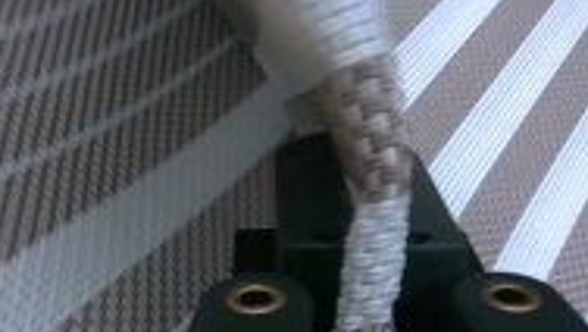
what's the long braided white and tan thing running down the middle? a piece of rope
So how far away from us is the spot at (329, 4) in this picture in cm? 9
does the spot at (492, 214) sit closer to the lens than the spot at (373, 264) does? Nope
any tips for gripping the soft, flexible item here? pinch it firmly, expect it to bend
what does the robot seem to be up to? probably picking up or handling a rope
